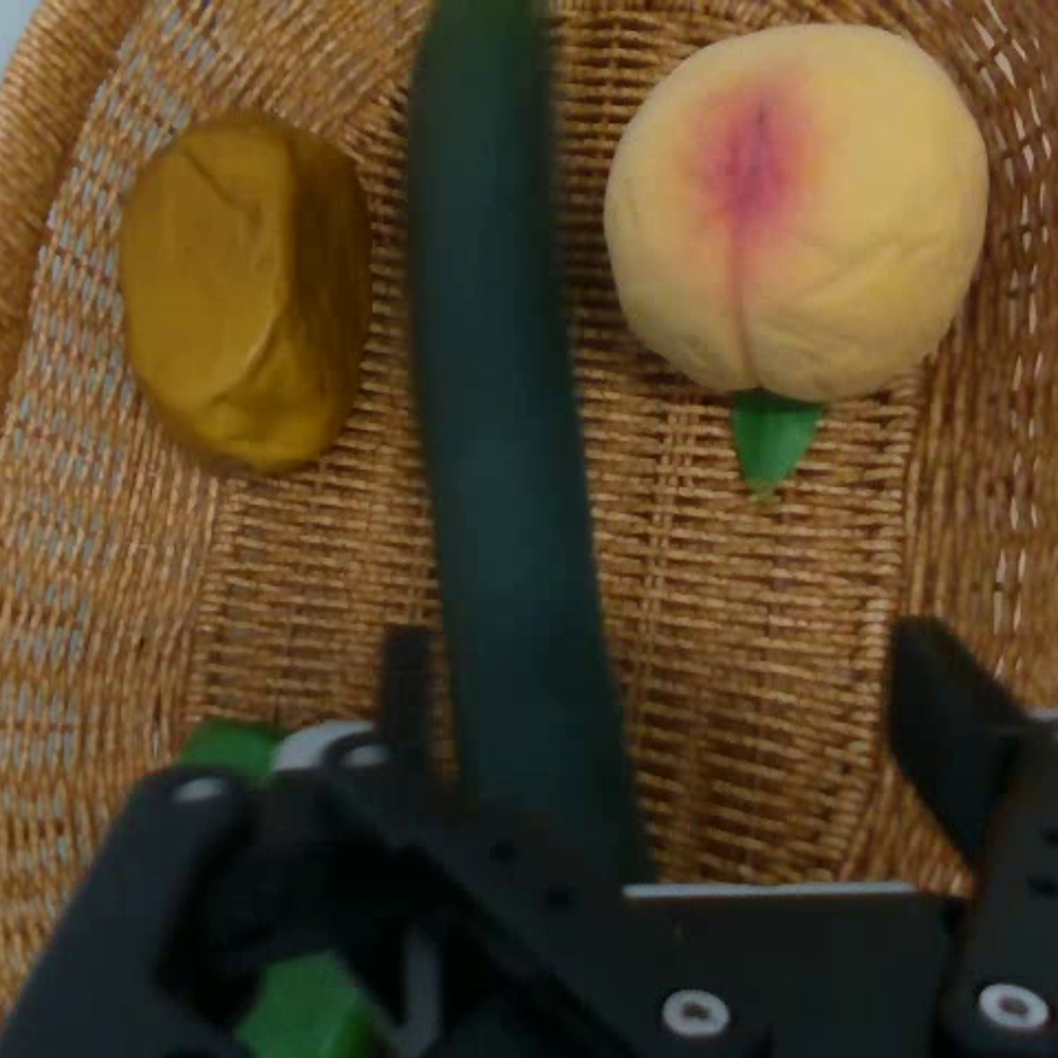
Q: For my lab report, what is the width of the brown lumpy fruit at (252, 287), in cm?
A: Around 6.1 cm across.
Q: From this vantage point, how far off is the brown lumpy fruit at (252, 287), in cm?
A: It's 31.2 cm away.
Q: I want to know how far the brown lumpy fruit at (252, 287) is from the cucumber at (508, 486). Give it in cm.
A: They're about 9.1 cm apart.
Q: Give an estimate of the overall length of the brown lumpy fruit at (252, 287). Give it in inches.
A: Around 3.4 in long.
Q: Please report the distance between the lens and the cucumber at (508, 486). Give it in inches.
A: 10.2 in from the camera.
